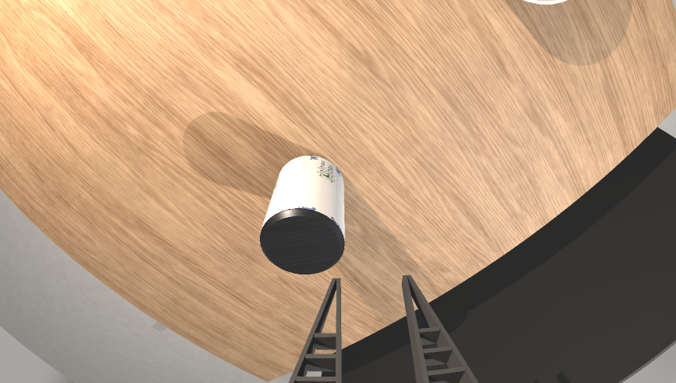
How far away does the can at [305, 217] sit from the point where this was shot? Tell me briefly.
Estimated at 10.4 inches.
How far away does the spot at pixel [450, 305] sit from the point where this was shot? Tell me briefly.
Estimated at 25.5 inches.
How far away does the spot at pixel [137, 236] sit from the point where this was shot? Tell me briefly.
Estimated at 16.6 inches.
